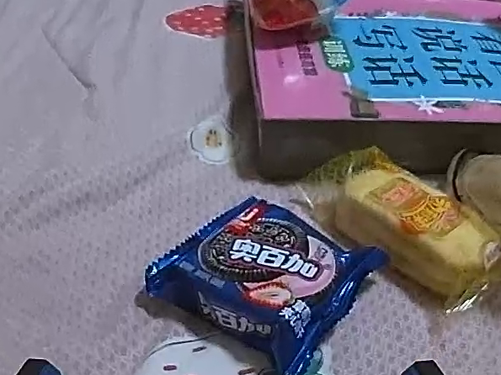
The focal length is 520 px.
if the fingers only open to 50 mm, is the blue cookie packet near <266, 283> too wide for them? Format: JSON
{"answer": true}
Toward the yellow cake packet near <413, 224>, does the blue cookie packet near <266, 283> need to move up or down in the image? Format: JSON
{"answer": "up"}
The blue cookie packet near <266, 283> stays put; if you carried the yellow cake packet near <413, 224> there, would you move it right or left across the image? Format: JSON
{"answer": "left"}
